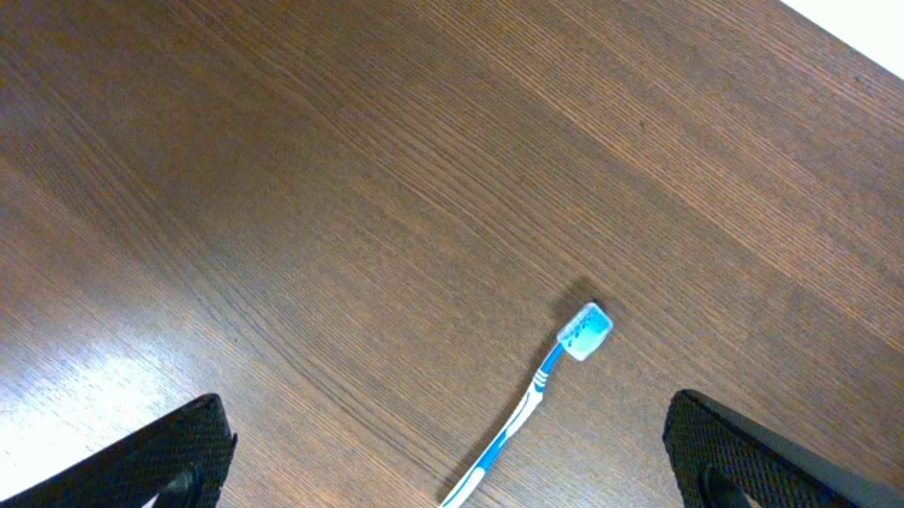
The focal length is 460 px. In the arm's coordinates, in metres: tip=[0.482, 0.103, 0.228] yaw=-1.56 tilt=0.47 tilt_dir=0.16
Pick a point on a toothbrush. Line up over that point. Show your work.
Toothbrush: at (582, 333)
Where the gripper would land: (476, 304)
Offset right in the image ≈ 0.074 m
Offset up in the image ≈ -0.018 m
Image right, in the arm's axes = (cos(yaw), sin(yaw)) = (cos(-1.56), sin(-1.56)) = (0.011, -1.000)
Image up, in the arm's axes = (-sin(yaw), cos(yaw)) = (1.000, 0.011)
Move = offset right × image right + offset up × image up = 0.074 × (0.011, -1.000) + (-0.018) × (1.000, 0.011) = (-0.017, -0.074) m
Target = tip + move = (0.482, 0.103) + (-0.017, -0.074) = (0.465, 0.029) m
Length of the move = √((-0.017)² + (-0.074)²) = 0.076 m
Lined up before moving (within 0.02 m)? 0.076 ≥ 0.02, so no
